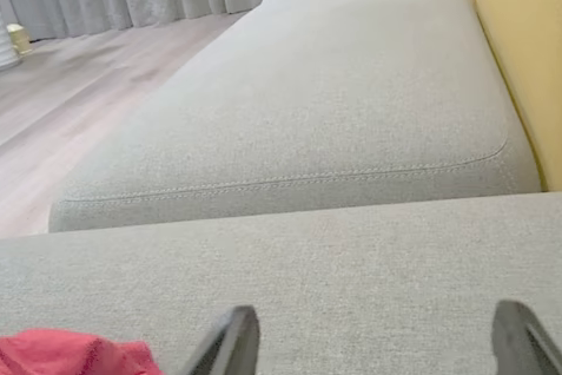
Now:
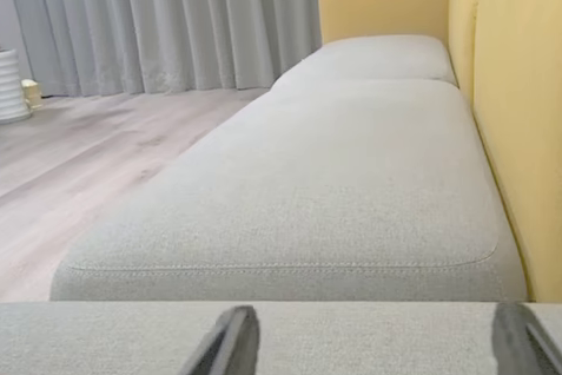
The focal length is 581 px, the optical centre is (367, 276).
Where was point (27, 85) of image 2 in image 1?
[13, 30]
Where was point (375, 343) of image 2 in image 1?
[379, 243]
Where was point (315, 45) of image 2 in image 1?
out of view
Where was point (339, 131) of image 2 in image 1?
[333, 37]
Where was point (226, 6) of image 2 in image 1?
out of view
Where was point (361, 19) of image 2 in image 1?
out of view
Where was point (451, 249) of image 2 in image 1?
[458, 147]
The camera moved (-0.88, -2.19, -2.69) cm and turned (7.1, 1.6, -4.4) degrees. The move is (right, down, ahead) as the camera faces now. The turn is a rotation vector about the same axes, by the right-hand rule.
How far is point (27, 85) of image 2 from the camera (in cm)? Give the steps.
In image 1: (13, 30)
Lens distortion: too large to triangulate
Depth ≈ 339.6 cm
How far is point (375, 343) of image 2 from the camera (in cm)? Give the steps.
In image 1: (379, 243)
Lens distortion: small
Corrected for the turn = (379, 243) rotated by (-7.1, -1.6, 4.4) degrees = (363, 315)
Parallax in y = 315 - 343 = -28 px
Pixels from centre = 315 - 276 = 39 px
Depth = (focal length × move down - pixels from centre × move ahead) / parallax = (581 × (-2.19) - 39 × (-2.69)) / (-28) = (-1272.39 - (-104.91)) / (-28) = -1167.48 / (-28) = 41.7 cm
